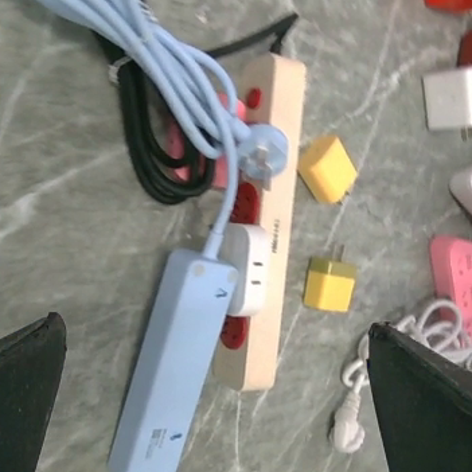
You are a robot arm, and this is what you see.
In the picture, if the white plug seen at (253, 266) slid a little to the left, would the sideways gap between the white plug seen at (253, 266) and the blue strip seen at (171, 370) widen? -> No
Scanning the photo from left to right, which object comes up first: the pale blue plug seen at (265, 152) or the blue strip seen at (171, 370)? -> The blue strip
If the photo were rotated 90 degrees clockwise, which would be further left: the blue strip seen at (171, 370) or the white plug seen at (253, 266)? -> The blue strip
